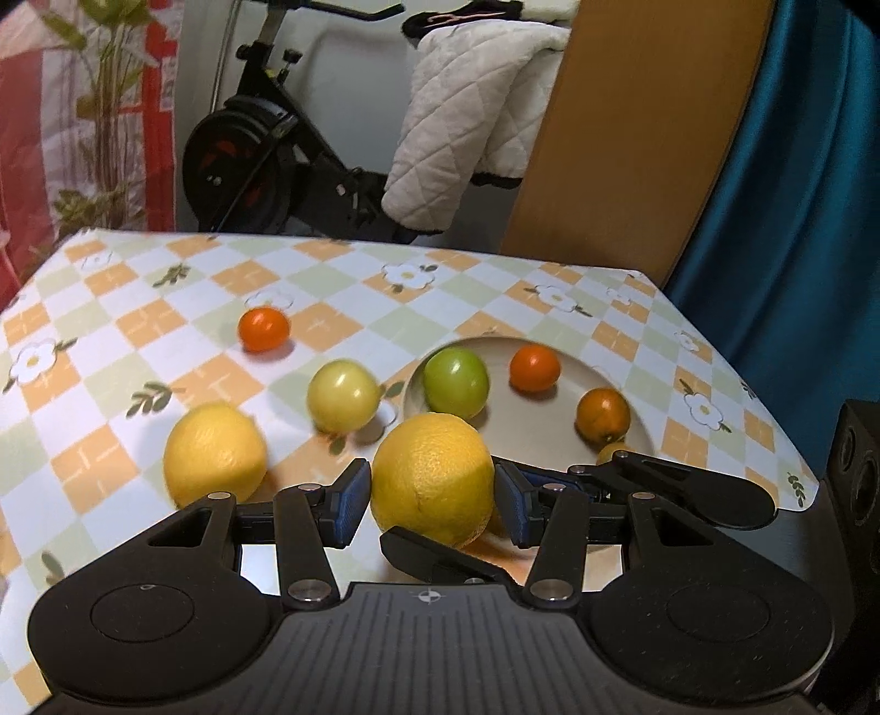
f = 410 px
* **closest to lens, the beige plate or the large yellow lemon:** The large yellow lemon
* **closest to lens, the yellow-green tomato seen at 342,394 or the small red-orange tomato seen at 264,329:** The yellow-green tomato
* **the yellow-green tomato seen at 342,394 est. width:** 4.8 cm
